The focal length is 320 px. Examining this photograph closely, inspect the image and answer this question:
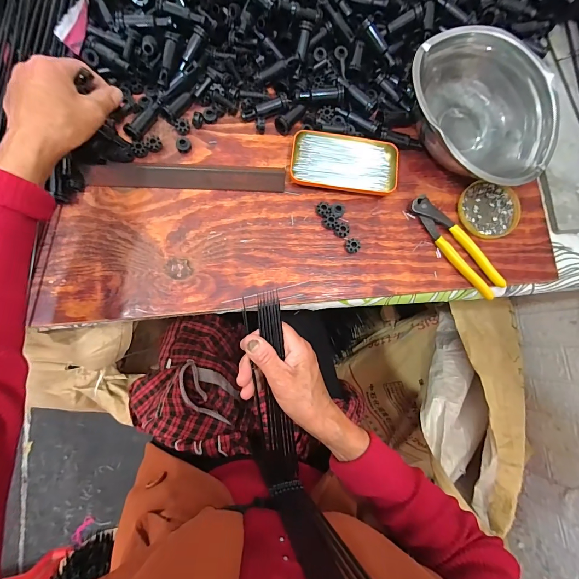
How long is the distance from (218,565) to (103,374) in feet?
2.429

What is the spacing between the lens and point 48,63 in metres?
0.304

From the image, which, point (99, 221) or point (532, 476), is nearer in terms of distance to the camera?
point (99, 221)

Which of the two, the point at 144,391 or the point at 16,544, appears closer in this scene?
the point at 144,391

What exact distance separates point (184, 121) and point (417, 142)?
32.2 centimetres

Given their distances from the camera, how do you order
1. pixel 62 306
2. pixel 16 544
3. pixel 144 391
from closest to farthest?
pixel 62 306
pixel 144 391
pixel 16 544

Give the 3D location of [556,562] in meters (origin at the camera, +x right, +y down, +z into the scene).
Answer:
(0.625, 0.639, 0.738)

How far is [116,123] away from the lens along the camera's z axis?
1.378 ft

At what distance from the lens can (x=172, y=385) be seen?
0.510 metres

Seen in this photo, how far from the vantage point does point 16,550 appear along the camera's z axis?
1.012 m

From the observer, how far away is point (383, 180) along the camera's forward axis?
434 mm

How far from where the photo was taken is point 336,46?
452 mm

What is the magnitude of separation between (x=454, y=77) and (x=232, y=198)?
0.358m

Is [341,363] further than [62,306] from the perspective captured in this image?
Yes

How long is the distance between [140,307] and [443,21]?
1.913 ft

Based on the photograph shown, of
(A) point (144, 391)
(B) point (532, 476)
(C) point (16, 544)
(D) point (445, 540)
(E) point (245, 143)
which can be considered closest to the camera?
(D) point (445, 540)

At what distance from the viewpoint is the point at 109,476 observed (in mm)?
1061

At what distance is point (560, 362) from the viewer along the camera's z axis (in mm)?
691

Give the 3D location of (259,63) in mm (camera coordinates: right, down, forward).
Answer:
(-40, -306, 428)

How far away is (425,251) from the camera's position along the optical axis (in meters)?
0.434

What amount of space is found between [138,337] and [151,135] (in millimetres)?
678

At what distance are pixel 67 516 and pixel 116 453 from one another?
0.755ft

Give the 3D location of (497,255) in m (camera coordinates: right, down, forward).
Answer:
(0.296, -0.048, 0.448)
